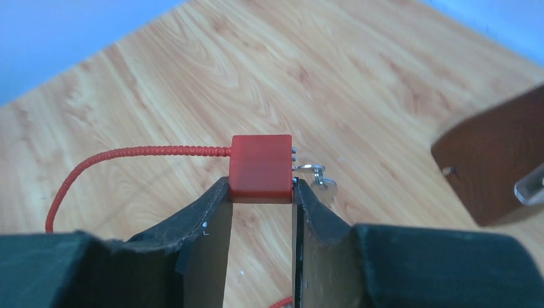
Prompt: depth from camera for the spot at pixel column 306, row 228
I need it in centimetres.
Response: about 8.2 centimetres

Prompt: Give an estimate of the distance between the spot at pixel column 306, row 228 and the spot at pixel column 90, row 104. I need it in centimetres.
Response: about 46.4 centimetres

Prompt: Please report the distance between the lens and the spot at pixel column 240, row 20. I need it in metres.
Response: about 0.475 metres

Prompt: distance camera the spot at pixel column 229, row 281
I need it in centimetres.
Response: about 29.5 centimetres

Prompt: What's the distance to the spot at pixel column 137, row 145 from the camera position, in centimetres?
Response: about 38.6 centimetres

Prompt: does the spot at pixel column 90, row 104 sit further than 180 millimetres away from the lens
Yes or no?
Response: yes

